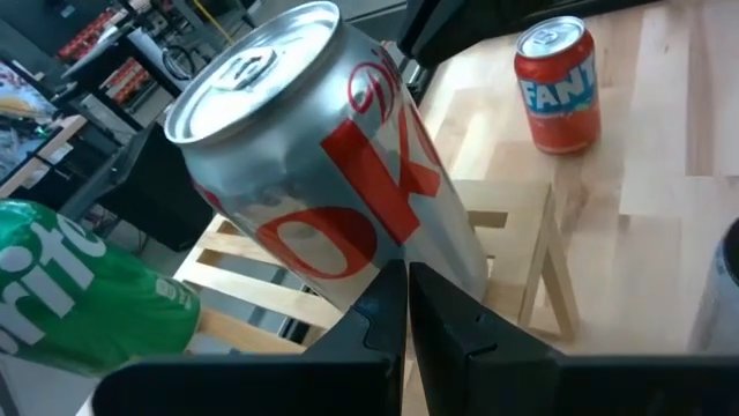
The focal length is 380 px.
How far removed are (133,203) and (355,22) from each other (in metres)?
2.349

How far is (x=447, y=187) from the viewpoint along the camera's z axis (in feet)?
0.399

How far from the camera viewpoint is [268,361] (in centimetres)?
3.5

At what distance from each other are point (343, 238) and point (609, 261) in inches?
11.49

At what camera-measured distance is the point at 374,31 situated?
2950mm

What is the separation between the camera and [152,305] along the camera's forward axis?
0.205 metres

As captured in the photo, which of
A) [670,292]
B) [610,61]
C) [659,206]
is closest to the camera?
[670,292]

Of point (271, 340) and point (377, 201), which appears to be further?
point (271, 340)

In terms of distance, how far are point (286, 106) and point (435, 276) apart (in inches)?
2.08

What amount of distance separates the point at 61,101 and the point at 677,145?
3.467m

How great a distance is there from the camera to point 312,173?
8.4 cm

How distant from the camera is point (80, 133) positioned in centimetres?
228.6

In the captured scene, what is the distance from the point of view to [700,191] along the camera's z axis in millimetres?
304

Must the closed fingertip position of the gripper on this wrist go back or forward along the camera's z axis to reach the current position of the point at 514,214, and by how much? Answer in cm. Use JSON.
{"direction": "forward", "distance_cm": 6.8}

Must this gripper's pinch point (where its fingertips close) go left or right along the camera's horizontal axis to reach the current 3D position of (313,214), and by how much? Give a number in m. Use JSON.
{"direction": "left", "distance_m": 0.024}

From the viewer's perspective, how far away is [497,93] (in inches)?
19.56

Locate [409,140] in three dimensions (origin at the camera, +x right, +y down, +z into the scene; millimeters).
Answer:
(10, -19, 100)

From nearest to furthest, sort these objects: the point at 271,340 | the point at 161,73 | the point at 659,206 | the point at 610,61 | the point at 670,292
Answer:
the point at 271,340, the point at 670,292, the point at 659,206, the point at 610,61, the point at 161,73

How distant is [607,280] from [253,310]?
0.271 metres

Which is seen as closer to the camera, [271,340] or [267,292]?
[271,340]

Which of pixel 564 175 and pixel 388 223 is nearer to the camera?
pixel 388 223

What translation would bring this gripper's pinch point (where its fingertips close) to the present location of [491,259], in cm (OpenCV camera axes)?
(4.5, 0.3, 6.3)

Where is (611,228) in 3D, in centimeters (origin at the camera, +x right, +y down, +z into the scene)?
(20.6, 1.4, 32.0)

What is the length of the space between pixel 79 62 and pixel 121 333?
3144mm

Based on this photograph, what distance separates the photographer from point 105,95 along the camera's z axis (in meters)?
2.728

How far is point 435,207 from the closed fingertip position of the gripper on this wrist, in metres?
0.022

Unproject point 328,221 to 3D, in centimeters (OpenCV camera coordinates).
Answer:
(-1.1, 0.2, 9.3)
